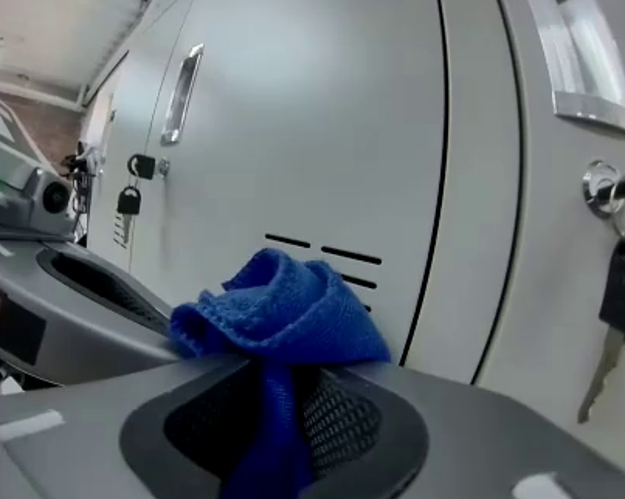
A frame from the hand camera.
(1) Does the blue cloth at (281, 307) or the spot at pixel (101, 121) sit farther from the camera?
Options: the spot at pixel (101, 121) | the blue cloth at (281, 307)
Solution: the spot at pixel (101, 121)
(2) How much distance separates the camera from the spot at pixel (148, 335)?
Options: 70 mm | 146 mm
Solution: 70 mm
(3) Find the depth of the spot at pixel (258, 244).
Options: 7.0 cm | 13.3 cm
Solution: 13.3 cm
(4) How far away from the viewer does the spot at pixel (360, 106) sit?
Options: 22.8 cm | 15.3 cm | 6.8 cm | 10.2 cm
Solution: 10.2 cm
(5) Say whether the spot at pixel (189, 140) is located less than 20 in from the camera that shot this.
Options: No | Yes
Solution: Yes
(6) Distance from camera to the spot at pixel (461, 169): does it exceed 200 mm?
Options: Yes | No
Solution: No
